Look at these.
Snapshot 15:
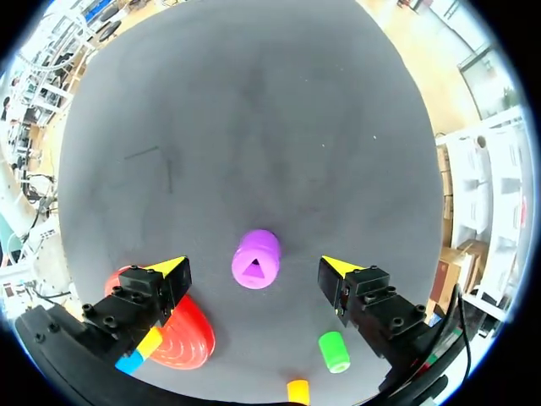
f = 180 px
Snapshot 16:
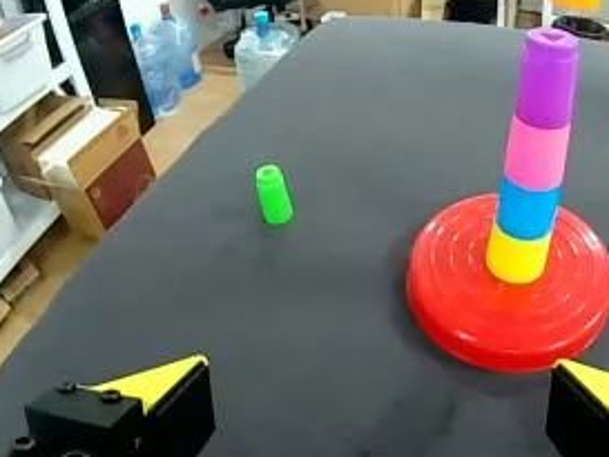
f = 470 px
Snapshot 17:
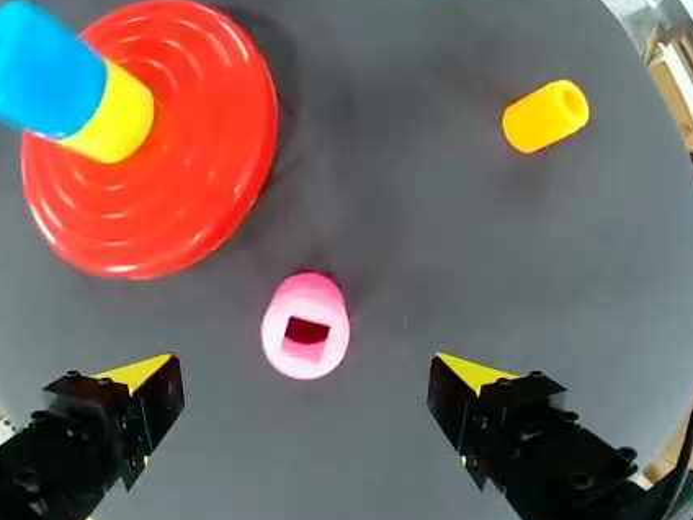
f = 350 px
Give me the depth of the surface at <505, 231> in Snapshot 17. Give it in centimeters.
19.4
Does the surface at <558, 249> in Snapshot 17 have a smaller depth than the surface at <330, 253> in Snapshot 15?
No.
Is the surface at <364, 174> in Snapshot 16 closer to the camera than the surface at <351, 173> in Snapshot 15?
No.
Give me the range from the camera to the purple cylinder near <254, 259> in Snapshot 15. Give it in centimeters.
11.2
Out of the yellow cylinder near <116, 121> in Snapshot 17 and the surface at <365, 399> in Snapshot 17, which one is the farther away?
surface at <365, 399> in Snapshot 17
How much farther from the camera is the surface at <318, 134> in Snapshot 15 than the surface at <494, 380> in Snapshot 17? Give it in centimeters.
6.3
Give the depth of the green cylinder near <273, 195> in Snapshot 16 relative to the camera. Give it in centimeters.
47.0
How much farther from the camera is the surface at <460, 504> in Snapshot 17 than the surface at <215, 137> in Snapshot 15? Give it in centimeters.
5.1
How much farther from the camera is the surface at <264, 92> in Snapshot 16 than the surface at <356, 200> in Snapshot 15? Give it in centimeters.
59.7
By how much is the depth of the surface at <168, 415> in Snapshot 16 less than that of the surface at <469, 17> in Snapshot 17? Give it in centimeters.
7.8
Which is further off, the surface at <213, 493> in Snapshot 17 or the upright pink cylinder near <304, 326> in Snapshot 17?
surface at <213, 493> in Snapshot 17
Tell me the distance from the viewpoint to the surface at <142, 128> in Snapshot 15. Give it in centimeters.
16.8
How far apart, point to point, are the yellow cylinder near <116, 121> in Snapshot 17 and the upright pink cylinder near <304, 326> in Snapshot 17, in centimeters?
12.4
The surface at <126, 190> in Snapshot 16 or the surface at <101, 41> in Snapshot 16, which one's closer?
surface at <126, 190> in Snapshot 16
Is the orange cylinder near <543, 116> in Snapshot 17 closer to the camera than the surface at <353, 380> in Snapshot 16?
Yes.
